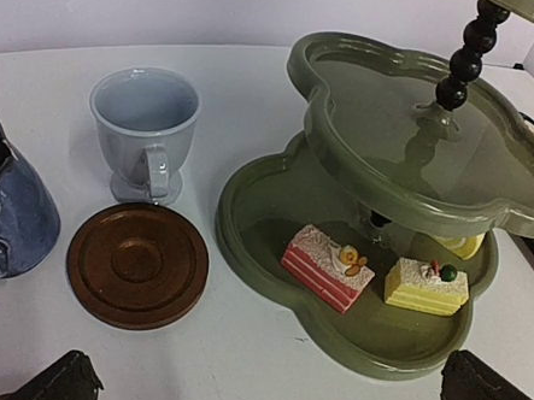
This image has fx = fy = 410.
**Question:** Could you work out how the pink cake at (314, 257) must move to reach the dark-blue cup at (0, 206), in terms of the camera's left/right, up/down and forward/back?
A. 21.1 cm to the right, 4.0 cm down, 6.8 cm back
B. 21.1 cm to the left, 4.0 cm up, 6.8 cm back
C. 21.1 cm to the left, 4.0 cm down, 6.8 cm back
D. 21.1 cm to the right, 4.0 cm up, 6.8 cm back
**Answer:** B

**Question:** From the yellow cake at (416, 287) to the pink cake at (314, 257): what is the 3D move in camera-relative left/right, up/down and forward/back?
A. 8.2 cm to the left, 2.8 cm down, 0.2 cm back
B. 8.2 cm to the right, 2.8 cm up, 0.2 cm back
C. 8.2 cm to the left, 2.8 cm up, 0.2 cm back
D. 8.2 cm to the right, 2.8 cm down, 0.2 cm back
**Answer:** C

